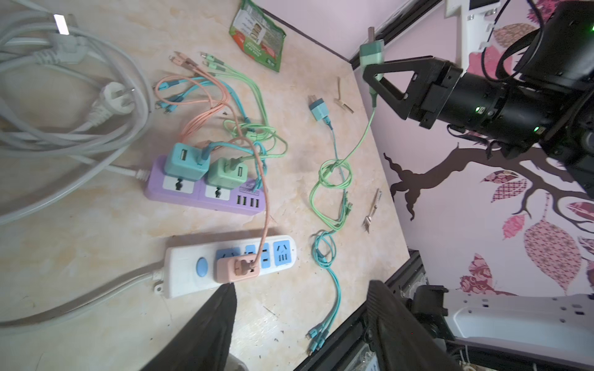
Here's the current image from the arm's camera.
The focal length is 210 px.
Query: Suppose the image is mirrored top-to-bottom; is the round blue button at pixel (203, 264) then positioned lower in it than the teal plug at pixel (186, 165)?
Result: no
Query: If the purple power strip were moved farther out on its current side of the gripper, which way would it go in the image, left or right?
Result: left
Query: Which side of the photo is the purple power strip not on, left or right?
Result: right
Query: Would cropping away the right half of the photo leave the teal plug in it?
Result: yes
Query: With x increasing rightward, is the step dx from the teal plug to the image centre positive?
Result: yes
